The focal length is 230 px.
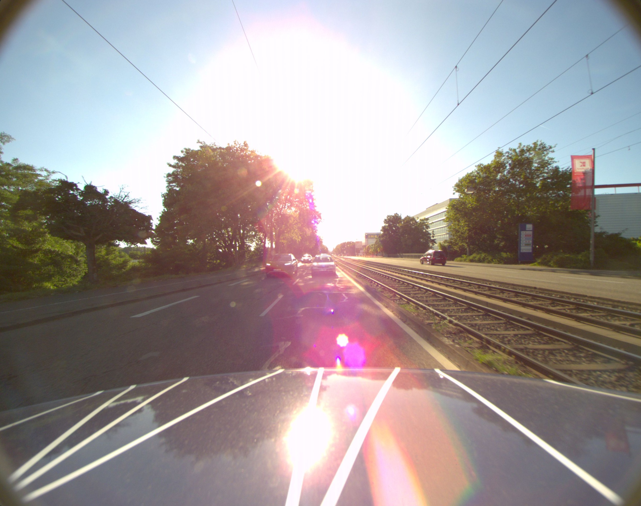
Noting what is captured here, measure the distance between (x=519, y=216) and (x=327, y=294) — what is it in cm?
3265

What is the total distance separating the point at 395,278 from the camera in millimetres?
15018

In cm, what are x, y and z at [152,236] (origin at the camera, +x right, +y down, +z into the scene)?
(-976, -110, 1294)

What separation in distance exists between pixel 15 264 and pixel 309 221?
32246mm

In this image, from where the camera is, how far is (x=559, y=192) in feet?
77.8

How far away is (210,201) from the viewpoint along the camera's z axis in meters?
18.7

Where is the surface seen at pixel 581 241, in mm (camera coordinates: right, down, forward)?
(28468, -1563, 24719)

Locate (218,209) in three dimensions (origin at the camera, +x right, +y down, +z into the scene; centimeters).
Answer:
(-812, -365, 1775)

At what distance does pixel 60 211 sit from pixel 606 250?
1682 inches

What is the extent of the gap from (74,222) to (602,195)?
428 feet

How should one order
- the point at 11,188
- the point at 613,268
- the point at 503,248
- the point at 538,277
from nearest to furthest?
the point at 538,277 → the point at 613,268 → the point at 11,188 → the point at 503,248

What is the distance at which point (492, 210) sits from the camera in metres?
26.5

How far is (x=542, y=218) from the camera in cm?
3007

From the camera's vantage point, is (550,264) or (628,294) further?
(550,264)

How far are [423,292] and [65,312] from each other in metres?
12.1

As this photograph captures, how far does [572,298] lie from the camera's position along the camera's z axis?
7394 millimetres

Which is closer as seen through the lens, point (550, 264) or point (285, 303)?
point (285, 303)

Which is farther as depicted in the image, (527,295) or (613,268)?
(613,268)

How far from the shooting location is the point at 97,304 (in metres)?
7.66

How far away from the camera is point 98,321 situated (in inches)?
241

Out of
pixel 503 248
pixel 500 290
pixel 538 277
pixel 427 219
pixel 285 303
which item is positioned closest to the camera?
pixel 285 303

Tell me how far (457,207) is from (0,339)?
1397 inches

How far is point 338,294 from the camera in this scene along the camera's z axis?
923 centimetres
